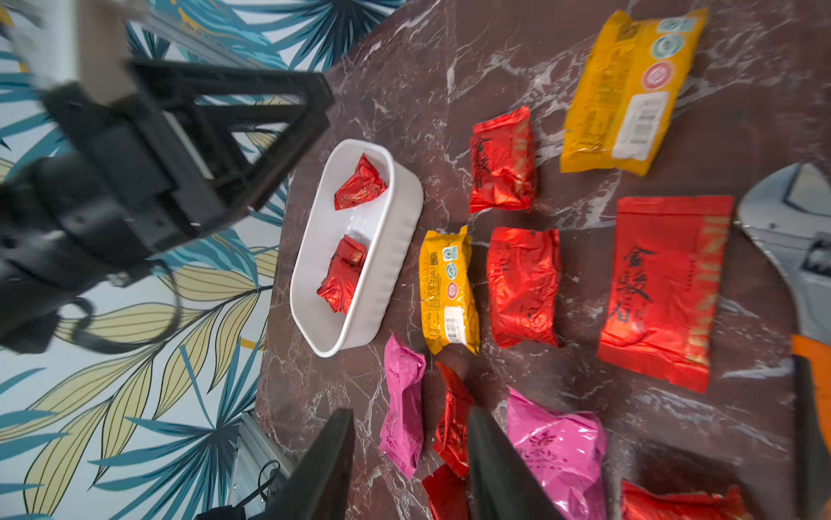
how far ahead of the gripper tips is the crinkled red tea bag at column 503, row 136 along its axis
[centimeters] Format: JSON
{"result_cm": 21.3}
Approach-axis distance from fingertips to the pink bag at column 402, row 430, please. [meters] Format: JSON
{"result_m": 0.118}
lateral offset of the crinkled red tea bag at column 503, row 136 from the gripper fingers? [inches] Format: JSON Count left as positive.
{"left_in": -3.2}
